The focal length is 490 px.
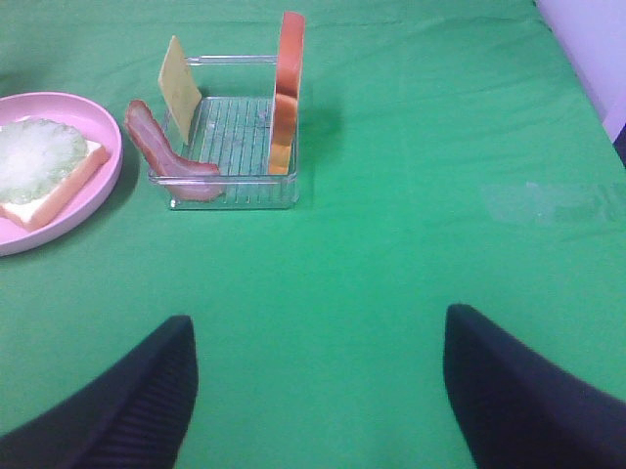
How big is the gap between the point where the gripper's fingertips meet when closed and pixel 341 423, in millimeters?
245

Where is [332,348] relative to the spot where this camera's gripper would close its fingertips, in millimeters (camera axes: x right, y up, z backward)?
(14, -68, -252)

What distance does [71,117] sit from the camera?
53.0 cm

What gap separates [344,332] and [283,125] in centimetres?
18.5

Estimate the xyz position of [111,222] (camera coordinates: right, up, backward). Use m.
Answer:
(-0.185, -0.004, -0.451)

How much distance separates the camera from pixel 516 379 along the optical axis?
84mm

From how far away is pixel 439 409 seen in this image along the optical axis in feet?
1.126

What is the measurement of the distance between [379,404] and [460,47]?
0.472 metres

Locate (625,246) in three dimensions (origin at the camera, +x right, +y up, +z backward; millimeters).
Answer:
(273, -26, -432)

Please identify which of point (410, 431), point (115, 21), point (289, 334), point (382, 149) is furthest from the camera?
point (115, 21)

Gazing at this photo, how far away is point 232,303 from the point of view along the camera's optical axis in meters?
0.398

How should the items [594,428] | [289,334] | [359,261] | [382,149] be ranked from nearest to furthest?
[594,428]
[289,334]
[359,261]
[382,149]

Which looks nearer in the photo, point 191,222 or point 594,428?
point 594,428

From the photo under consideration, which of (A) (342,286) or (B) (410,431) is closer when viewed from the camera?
(B) (410,431)

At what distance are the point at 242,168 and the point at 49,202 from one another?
17.6 centimetres

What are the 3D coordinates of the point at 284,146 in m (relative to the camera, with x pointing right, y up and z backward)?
(-0.027, 0.065, -0.447)

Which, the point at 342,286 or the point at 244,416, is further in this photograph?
the point at 342,286

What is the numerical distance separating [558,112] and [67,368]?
53.8cm

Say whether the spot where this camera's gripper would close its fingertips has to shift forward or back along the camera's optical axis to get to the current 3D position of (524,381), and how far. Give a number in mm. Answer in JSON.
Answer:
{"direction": "back", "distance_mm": 37}

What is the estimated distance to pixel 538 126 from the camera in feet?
1.748

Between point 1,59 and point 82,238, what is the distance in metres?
0.332

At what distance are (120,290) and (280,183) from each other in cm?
16.2

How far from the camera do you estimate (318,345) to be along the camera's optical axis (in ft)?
1.228

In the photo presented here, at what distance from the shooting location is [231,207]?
0.461 m

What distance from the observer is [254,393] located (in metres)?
0.352

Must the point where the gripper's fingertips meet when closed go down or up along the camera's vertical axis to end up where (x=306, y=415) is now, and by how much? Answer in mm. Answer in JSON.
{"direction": "down", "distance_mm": 107}

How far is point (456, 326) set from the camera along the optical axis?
0.110m
